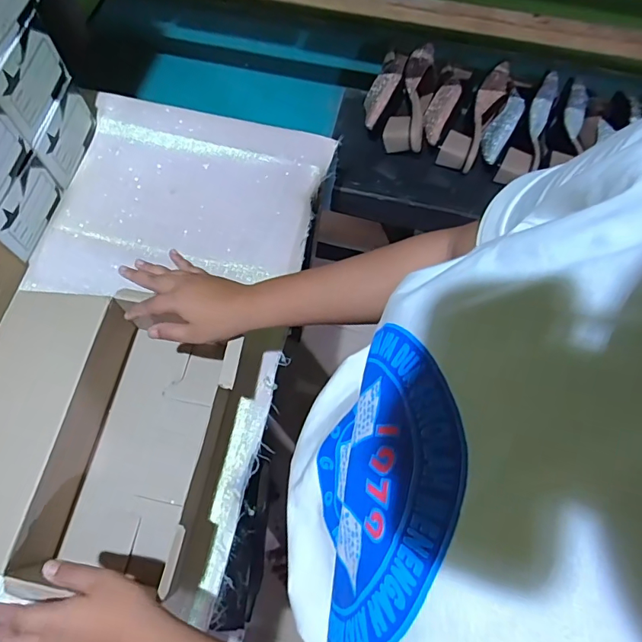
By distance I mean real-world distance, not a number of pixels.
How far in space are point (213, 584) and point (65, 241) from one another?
1.557ft

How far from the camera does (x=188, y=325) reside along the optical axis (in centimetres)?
44.4

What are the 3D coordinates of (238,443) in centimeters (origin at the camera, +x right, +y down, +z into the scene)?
(-9.7, 14.3, 53.1)

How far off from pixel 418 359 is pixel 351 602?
122 mm

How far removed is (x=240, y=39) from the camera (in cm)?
96.3

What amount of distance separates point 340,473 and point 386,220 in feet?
2.03

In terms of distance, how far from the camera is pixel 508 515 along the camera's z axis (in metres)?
0.17

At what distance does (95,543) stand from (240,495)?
0.515 ft

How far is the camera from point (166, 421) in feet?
1.75

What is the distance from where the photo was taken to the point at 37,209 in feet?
1.91

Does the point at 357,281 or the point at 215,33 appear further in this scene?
the point at 215,33

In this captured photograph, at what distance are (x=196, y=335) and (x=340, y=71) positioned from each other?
74.7 cm

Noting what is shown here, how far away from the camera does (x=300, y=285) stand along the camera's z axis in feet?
1.48

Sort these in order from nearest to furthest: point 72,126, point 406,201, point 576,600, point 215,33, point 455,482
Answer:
point 576,600
point 455,482
point 72,126
point 406,201
point 215,33

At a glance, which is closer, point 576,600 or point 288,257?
point 576,600

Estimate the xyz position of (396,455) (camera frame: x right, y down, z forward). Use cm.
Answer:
(3.6, 6.5, 22.5)

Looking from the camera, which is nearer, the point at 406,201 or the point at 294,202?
the point at 294,202

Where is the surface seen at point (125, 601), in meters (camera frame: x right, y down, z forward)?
(-0.155, 0.220, 0.352)

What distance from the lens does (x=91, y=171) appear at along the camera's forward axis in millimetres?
644

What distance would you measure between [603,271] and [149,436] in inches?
19.02

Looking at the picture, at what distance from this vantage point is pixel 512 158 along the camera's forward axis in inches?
31.91

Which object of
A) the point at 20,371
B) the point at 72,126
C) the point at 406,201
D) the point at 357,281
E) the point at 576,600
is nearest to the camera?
the point at 576,600

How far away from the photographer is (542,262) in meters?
0.22
